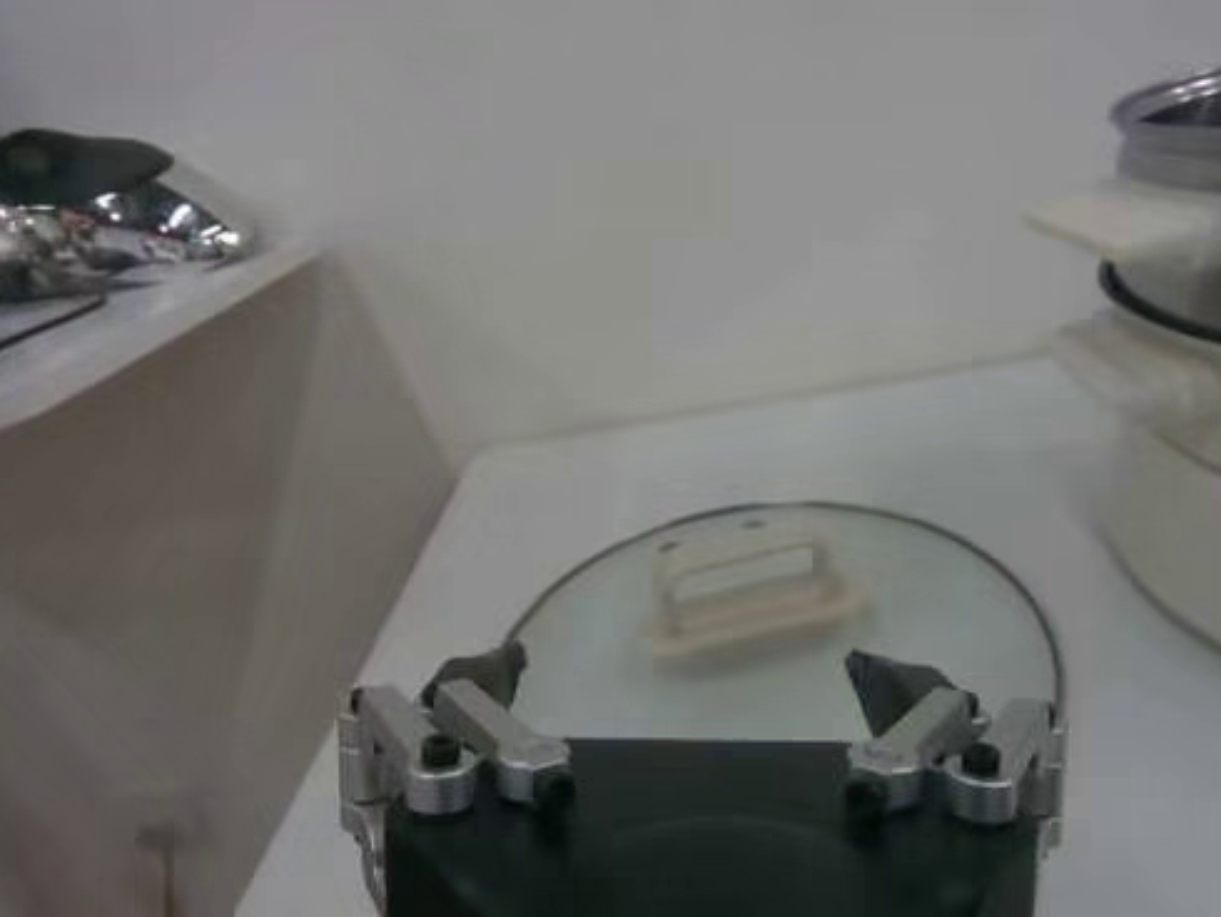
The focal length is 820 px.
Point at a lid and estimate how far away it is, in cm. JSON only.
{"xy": [688, 639], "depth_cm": 39.2}
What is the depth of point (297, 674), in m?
0.854
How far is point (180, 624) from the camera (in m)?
0.832
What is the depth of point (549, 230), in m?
0.642
